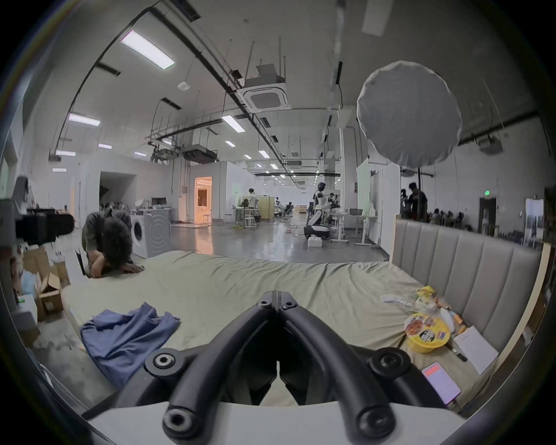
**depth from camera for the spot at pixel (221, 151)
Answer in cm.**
756

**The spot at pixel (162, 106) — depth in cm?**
450

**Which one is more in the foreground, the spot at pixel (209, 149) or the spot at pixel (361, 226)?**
spot at pixel (361, 226)

